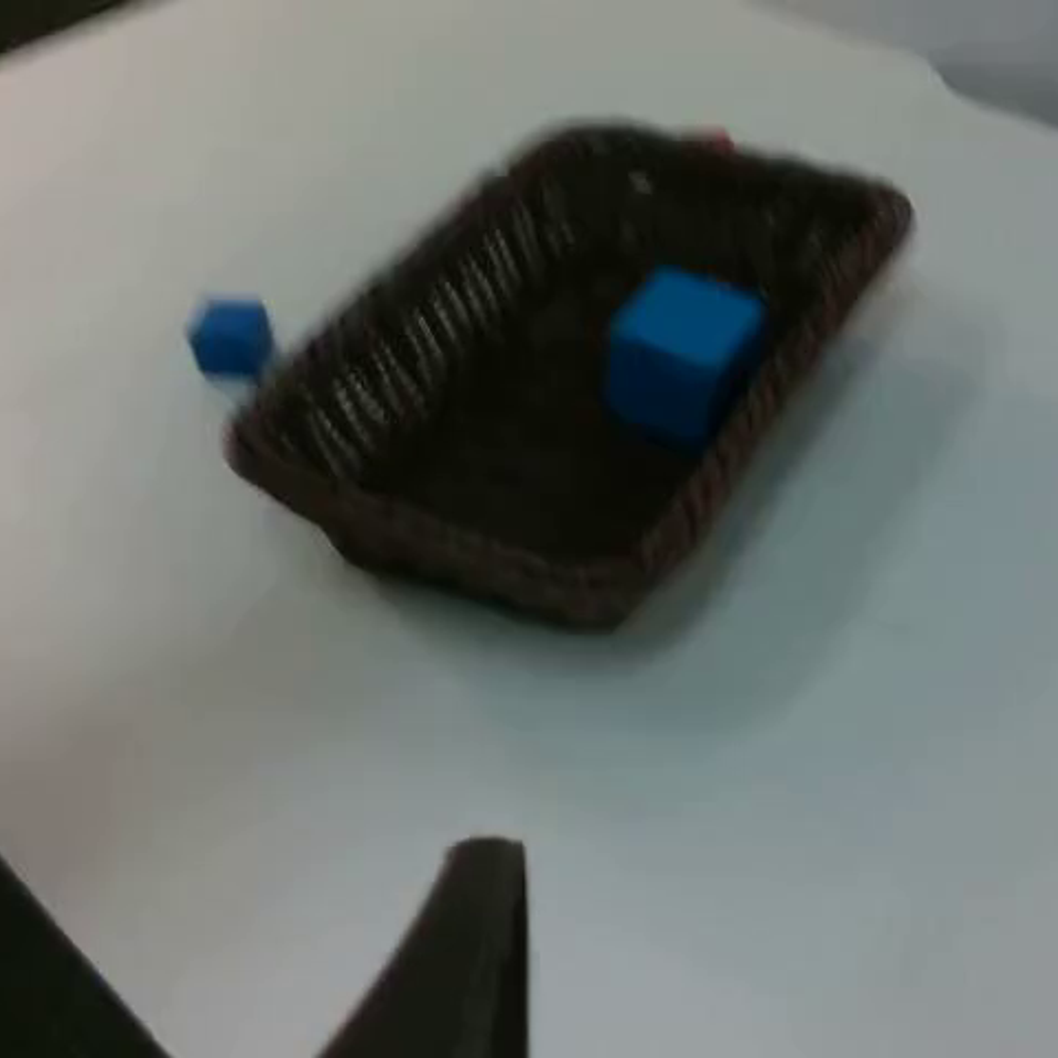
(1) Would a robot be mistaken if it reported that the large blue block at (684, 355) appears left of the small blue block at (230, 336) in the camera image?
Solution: Yes.
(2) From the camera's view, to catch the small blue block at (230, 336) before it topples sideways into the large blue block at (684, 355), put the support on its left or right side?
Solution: Right.
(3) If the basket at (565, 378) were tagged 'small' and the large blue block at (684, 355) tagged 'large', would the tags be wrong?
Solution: Yes.
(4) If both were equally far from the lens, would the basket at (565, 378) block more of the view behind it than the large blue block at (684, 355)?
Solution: Yes.
